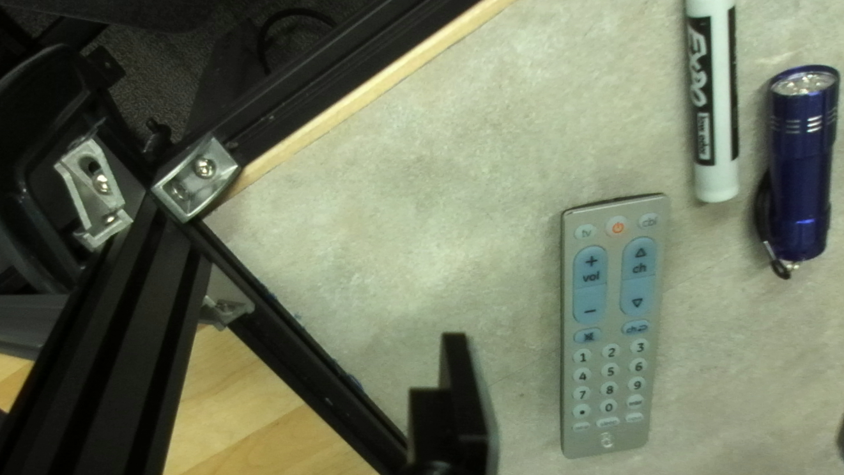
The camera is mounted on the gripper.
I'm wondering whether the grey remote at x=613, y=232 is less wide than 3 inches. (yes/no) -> Yes
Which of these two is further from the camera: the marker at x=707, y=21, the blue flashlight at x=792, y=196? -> That would be the blue flashlight.
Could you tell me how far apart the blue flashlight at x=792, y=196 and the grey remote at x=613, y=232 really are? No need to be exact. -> Looks like 8 centimeters.
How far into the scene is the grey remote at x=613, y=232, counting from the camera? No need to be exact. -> About 31 centimeters.
